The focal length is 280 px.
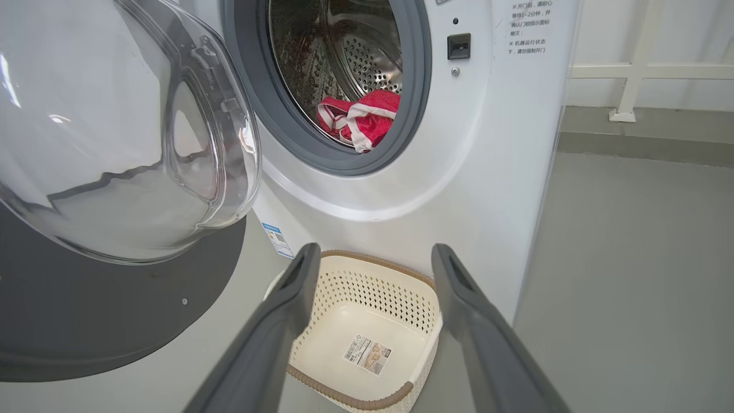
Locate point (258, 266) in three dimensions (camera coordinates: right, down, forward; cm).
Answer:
(-31.0, 16.9, 79.8)

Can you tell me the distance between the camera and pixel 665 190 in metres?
0.705

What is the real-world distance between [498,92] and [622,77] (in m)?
0.907

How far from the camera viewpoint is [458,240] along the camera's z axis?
0.402 m

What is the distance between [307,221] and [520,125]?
0.442 m

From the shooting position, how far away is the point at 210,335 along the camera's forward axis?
24.75 inches

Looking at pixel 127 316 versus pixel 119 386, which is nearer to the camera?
pixel 127 316

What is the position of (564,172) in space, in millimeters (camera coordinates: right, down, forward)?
(605, -108, 842)

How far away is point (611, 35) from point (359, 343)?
113.5 centimetres

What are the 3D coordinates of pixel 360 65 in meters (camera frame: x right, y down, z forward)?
(-0.013, -0.331, 0.645)

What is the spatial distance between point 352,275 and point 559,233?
510mm

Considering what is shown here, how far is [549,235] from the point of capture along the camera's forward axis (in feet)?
2.195

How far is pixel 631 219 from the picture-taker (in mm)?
656

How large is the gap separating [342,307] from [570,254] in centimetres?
52.1

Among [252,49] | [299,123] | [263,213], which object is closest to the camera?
[252,49]

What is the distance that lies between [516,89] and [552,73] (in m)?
0.030

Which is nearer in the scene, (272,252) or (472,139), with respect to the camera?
(472,139)

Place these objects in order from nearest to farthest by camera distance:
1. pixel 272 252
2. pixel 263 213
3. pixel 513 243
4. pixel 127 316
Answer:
pixel 127 316, pixel 513 243, pixel 263 213, pixel 272 252

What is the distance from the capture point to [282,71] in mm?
516

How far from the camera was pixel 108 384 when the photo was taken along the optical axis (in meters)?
0.568

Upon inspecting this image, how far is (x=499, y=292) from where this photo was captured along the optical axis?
42.3 cm

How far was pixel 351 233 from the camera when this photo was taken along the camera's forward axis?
536 millimetres
